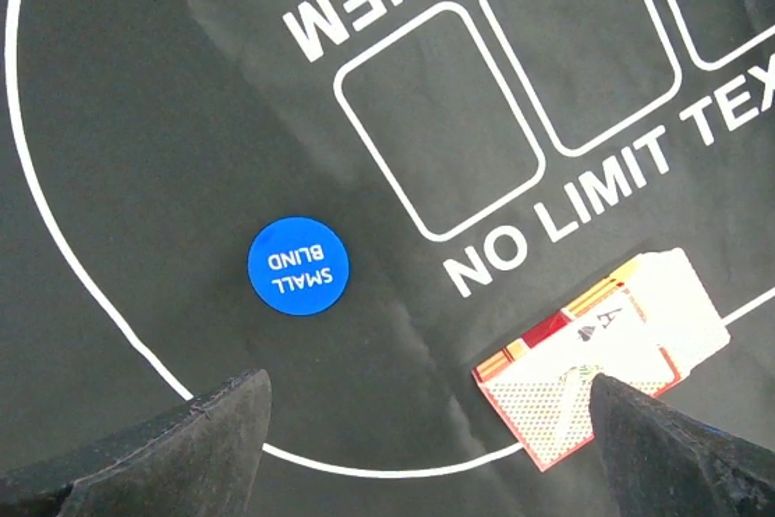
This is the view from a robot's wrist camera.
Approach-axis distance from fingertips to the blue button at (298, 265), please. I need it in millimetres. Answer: For the fingertips to be even with the blue button at (298, 265), the arm must advance 112 mm.
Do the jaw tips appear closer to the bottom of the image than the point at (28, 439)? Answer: No.
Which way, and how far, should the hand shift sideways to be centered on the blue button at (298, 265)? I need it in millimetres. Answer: Measured sideways from the fingers, the position of the blue button at (298, 265) is 66 mm left.
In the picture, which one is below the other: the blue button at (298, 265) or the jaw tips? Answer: In the picture, the jaw tips are below the blue button at (298, 265).
